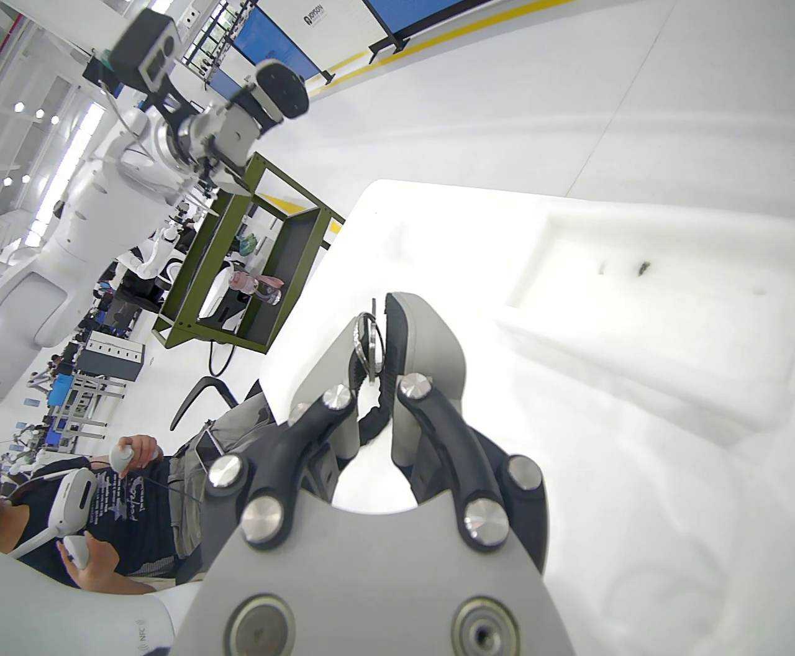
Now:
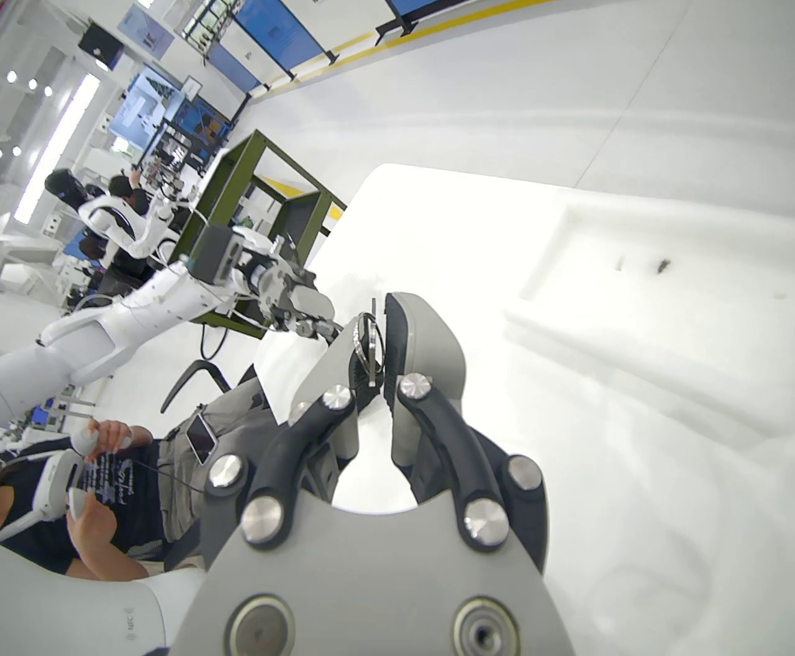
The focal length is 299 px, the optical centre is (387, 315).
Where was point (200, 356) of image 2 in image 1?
[208, 373]
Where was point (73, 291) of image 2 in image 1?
[84, 313]
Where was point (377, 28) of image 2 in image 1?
[371, 47]
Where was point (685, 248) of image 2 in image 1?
[668, 251]
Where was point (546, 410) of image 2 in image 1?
[540, 414]
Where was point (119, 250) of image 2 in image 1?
[128, 271]
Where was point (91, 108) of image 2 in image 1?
[97, 134]
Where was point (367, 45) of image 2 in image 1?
[362, 63]
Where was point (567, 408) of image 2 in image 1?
[560, 411]
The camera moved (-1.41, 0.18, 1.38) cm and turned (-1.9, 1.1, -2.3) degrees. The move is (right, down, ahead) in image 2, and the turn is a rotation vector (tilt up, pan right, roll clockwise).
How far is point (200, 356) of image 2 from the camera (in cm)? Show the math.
In image 1: (208, 373)
Lens distortion: small
With the camera's turn undone = (208, 373) rotated by (1.9, -1.1, 2.3) degrees = (199, 356)
Disparity in x = 199 - 200 = -1 px, too small to triangulate
Depth by eye: about 240.3 cm
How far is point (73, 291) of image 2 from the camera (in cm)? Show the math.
In image 1: (84, 313)
Lens distortion: too large to triangulate
Depth by eye: about 397.3 cm
